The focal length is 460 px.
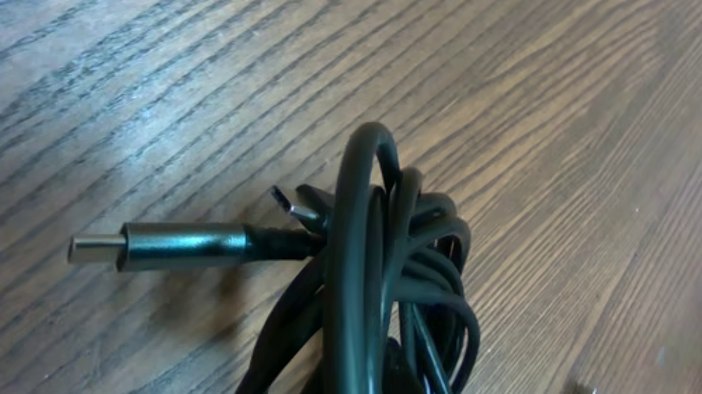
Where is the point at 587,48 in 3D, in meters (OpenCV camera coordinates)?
(0.139, -0.087, 0.259)

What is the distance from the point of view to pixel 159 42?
142 mm

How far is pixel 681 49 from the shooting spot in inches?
12.63

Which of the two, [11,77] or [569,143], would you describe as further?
[569,143]

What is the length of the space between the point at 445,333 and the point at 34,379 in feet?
0.40

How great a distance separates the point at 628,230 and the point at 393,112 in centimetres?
20.4

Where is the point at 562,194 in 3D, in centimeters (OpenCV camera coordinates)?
(12.0, -0.2, 25.3)

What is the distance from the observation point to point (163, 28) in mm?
143

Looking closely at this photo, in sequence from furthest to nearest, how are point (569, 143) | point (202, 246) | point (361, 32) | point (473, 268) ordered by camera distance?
point (569, 143) → point (473, 268) → point (361, 32) → point (202, 246)

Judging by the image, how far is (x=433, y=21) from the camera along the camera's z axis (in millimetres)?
198

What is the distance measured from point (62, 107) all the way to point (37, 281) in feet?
0.16

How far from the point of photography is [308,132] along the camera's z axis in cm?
16.9

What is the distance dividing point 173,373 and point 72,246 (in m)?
0.05

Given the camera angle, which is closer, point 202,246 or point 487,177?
point 202,246

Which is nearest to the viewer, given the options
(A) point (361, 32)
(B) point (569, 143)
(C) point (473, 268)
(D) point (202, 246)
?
(D) point (202, 246)

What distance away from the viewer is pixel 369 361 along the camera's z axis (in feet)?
0.23

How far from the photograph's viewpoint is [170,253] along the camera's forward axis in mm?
122

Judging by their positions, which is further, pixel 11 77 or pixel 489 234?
pixel 489 234

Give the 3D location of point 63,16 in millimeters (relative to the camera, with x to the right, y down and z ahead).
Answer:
(-80, -50, 129)

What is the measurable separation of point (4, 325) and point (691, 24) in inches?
17.11

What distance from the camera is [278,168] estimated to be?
16.4 cm

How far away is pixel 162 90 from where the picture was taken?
0.470 ft

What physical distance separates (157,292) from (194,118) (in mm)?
56
